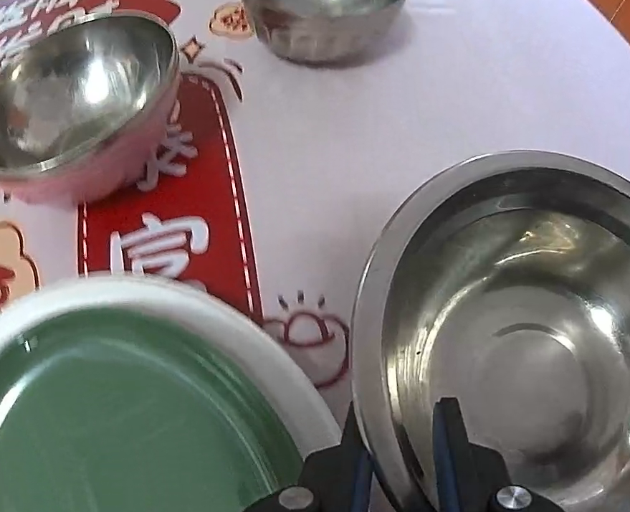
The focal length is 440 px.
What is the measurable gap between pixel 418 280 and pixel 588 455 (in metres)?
0.098

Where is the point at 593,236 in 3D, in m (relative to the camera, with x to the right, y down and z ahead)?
(0.108, -0.010, 0.148)

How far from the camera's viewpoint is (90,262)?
21.3cm

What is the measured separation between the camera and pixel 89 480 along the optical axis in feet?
0.452

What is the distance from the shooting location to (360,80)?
0.282m

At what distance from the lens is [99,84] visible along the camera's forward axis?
0.716 feet

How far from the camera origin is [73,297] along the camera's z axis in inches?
7.21

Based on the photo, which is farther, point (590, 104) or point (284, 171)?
point (590, 104)

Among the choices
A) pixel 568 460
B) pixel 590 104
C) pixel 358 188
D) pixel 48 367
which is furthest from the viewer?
pixel 590 104

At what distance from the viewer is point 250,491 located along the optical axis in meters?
0.132

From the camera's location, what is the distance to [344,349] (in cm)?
19.5

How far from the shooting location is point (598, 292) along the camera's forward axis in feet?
0.502

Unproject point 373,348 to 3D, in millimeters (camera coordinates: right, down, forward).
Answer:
(14, 22, 103)

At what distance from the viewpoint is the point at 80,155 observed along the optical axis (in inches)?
6.58

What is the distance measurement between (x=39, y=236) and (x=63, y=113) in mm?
69

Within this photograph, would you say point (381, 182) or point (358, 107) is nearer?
point (381, 182)

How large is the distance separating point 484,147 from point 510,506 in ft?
0.782

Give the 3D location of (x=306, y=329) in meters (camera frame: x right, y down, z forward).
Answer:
(-0.004, 0.033, 0.199)

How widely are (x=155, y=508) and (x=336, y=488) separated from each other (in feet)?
0.308

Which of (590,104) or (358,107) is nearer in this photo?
(358,107)

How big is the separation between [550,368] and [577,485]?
0.159 feet

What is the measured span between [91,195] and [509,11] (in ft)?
1.297

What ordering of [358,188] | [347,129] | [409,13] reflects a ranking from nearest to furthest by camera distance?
[358,188] < [347,129] < [409,13]
